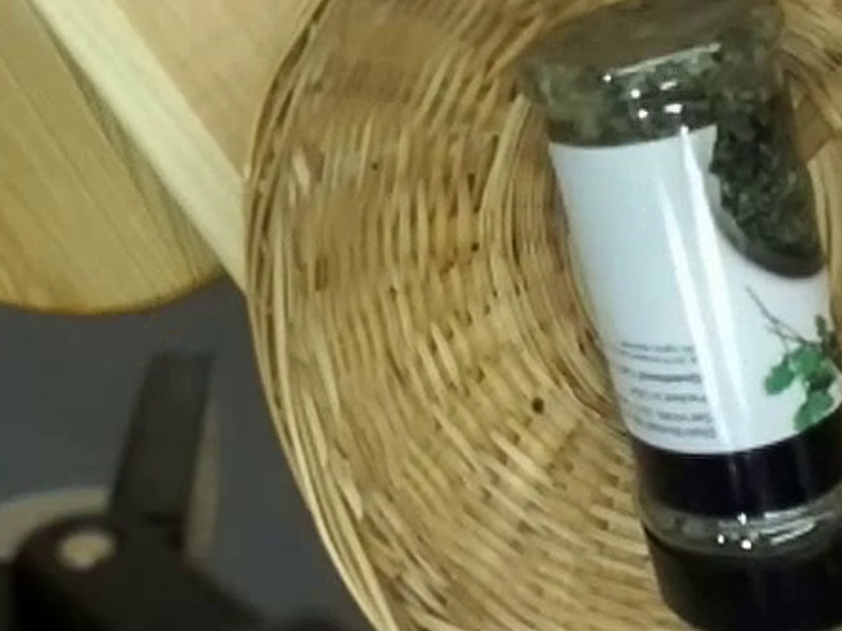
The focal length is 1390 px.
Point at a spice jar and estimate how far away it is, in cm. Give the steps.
Position in the image: (657, 86)
Endpoints: (601, 341), (827, 292)
Apparent span = √((827 - 601)² + (341 - 292)²) = 231 px
Actual span ≈ 4.3 cm
Distance = focal length · actual span / apparent span = 1390 · 4.3 / 231 = 25.9 cm
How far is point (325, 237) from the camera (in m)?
0.29
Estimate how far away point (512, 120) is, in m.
0.30
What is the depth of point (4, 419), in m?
1.62
